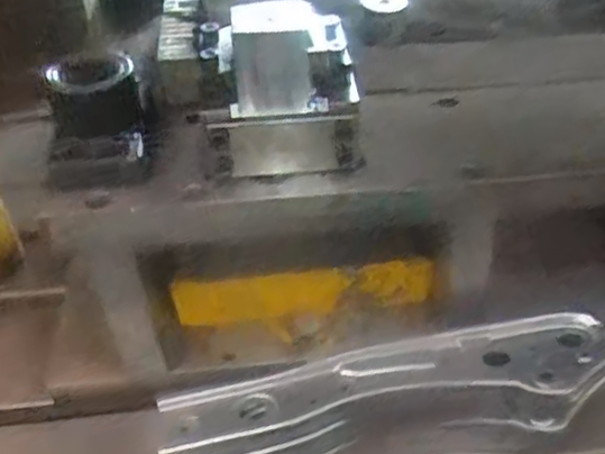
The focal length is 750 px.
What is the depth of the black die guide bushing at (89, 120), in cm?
62.1
